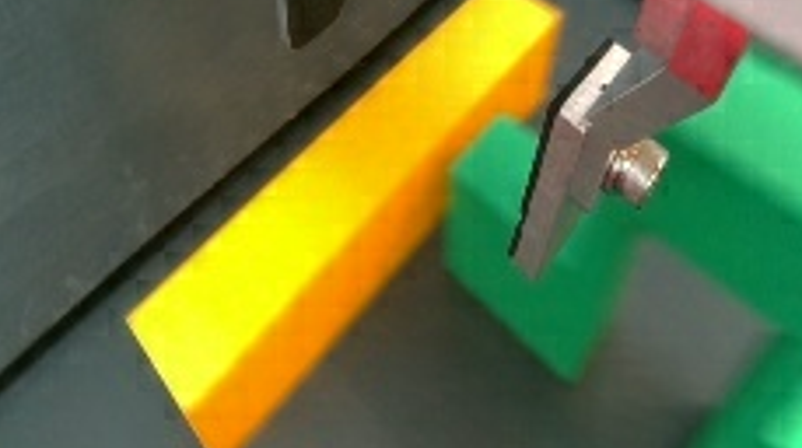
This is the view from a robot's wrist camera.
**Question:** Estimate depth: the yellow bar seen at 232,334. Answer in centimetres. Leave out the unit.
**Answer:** 18

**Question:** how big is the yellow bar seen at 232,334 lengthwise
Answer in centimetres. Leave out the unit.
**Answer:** 20

